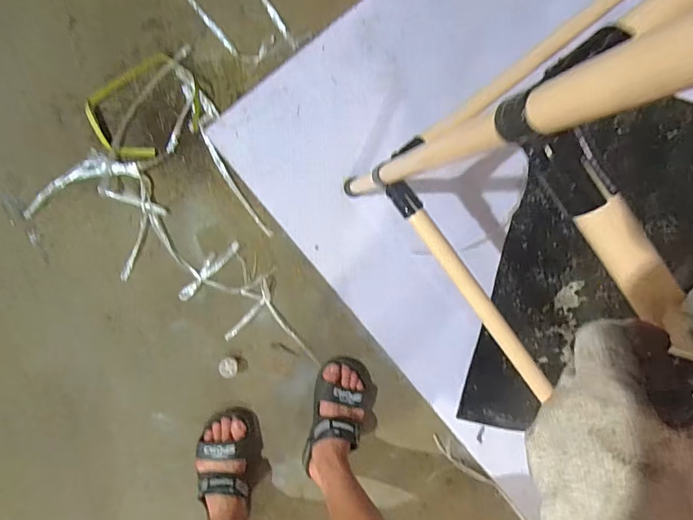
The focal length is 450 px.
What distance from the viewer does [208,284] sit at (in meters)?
0.864

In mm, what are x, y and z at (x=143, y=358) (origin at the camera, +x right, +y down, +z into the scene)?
(-399, 192, 854)

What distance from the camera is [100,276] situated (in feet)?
2.710

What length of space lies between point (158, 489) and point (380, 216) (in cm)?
73.1

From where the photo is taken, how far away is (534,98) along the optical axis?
0.250m

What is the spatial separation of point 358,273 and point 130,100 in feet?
1.765

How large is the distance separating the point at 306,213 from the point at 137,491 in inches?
26.51

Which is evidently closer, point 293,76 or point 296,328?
point 293,76

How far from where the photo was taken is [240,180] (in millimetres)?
847

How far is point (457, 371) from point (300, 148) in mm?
541

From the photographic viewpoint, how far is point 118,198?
80.9cm

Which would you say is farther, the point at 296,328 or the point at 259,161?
the point at 296,328

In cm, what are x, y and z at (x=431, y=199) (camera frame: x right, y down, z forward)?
(16.1, -11.6, 87.9)

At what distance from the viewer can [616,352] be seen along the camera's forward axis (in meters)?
0.248

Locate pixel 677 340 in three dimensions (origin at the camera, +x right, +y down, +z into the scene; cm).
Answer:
(20.1, 4.9, 29.0)

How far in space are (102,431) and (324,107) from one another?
2.531 feet

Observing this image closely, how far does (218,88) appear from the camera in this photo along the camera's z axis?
0.832 m

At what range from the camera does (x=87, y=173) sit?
79.2 cm

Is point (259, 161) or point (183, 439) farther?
point (183, 439)

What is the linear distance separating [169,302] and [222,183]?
254mm

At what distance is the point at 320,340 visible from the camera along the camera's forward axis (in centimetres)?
92.7
